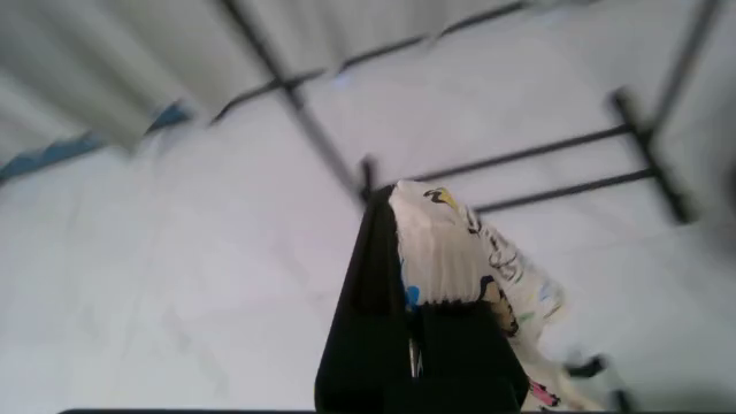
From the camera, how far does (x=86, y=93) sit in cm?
143.6

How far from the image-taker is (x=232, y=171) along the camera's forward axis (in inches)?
55.92

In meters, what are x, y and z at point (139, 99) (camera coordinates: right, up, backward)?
(-0.956, 0.471, -1.568)

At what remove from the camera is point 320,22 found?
134.6cm

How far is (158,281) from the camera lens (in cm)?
127.3

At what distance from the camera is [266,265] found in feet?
3.788

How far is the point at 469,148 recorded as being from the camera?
1.120m

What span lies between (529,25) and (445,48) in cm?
29.1

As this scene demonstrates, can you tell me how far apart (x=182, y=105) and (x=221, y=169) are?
1.102ft

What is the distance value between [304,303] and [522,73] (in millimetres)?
986

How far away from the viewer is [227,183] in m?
1.401

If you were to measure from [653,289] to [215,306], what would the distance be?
1133mm

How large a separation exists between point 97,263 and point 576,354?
5.284ft

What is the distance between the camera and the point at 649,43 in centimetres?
108.7

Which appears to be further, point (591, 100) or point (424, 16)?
point (424, 16)

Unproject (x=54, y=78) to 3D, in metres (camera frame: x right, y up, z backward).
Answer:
(-1.143, 0.486, -1.356)

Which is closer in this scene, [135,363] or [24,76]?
[135,363]

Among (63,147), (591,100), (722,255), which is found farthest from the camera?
(63,147)

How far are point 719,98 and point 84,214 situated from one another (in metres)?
2.240

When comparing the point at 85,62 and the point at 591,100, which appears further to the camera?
the point at 85,62

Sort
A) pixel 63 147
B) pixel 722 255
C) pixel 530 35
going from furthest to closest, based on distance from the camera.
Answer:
pixel 63 147, pixel 530 35, pixel 722 255

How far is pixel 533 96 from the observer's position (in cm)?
113.4

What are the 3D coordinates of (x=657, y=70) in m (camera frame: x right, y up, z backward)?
(0.820, 0.393, -1.035)
